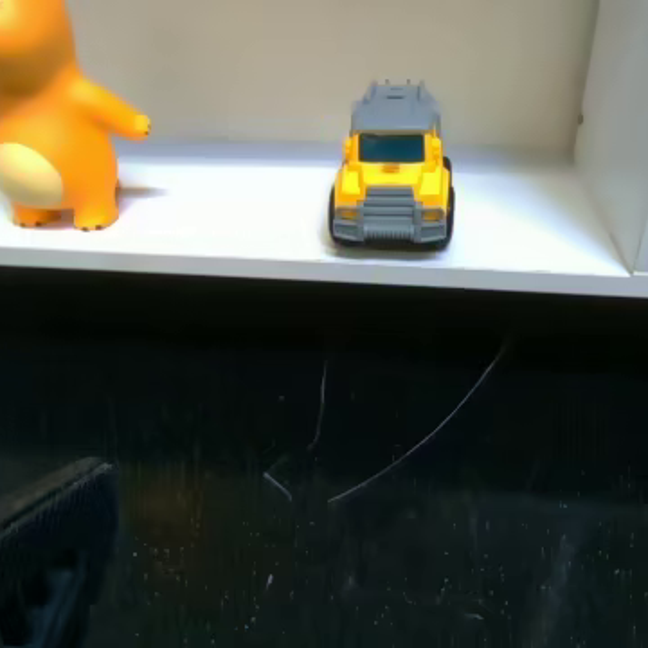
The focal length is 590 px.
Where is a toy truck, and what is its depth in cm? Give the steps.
Pixel: (391, 197)
Edge pixels: (344, 161), (450, 167)
Size in pixels = sqrt((450 - 344)^2 + (167 - 161)^2) = 106 px
Physical size: about 5.2 cm
Distance = focal length * physical size / size in pixels = 590 * 5.2 / 106 = 28.9 cm
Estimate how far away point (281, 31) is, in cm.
41.6
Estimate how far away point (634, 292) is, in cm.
28.8
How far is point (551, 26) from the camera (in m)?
0.39
